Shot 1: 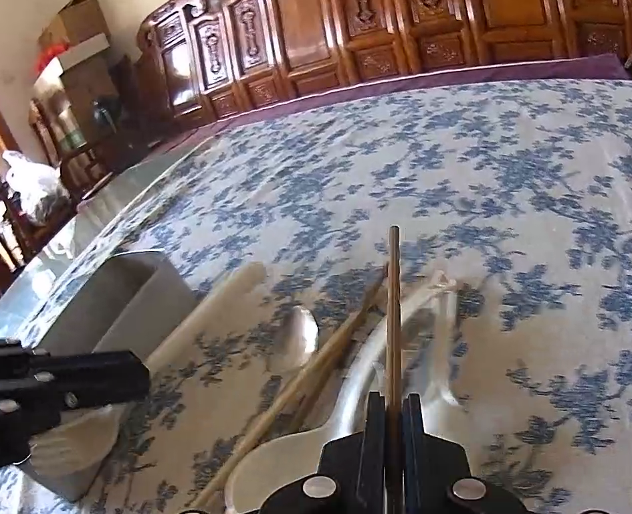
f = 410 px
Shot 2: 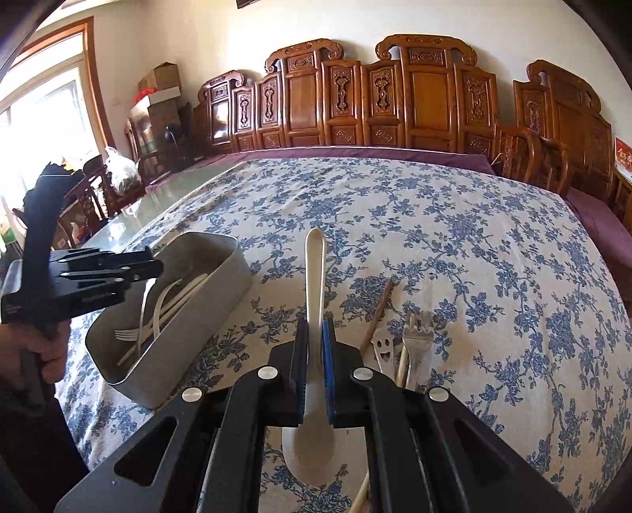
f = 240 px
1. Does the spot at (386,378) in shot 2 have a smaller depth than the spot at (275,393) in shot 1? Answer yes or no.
Yes.
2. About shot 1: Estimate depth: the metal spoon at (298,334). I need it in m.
0.266
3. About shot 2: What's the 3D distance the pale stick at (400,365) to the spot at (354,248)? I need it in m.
0.166
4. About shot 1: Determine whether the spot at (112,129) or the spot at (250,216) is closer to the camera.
spot at (250,216)
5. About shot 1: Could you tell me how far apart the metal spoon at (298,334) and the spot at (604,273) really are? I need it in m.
0.197
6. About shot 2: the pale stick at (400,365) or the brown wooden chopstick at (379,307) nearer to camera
pale stick
